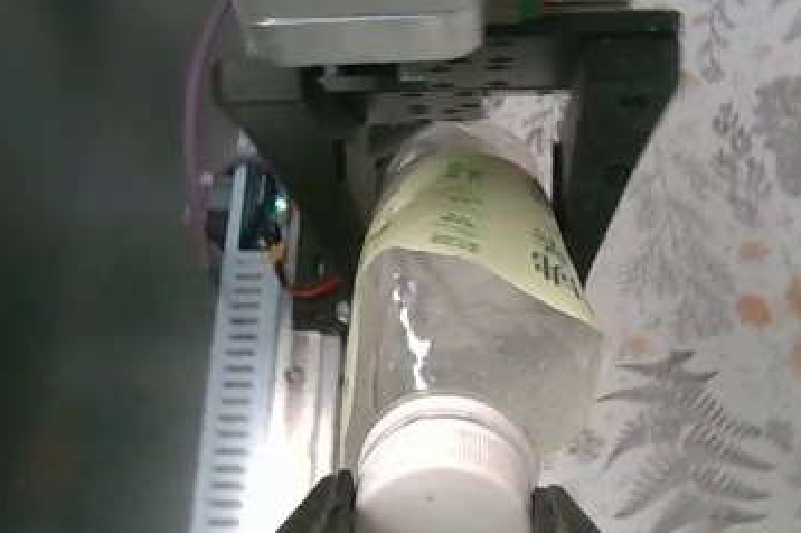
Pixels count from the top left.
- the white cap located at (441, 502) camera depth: 134 millimetres
